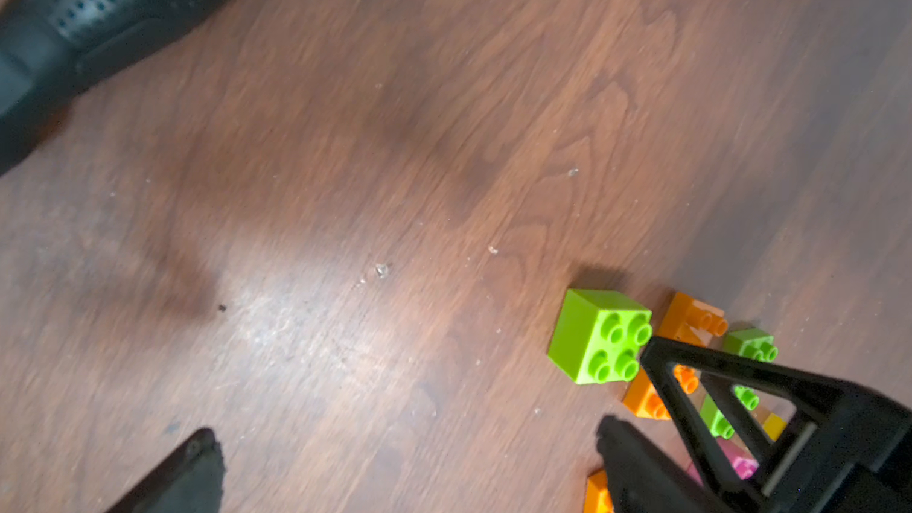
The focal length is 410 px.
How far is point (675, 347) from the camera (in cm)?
19.0
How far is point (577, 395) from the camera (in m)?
0.207
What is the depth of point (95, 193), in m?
0.106
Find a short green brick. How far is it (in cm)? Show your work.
Pixel: (603, 330)
Edge pixels: (556, 324), (638, 350)
Apparent span = √((638 − 556)² + (350 − 324)²) = 86 px
Real span ≈ 3.8 cm
Distance from the camera = focal length × real span / apparent span = 410 × 3.8 / 86 = 18.1 cm
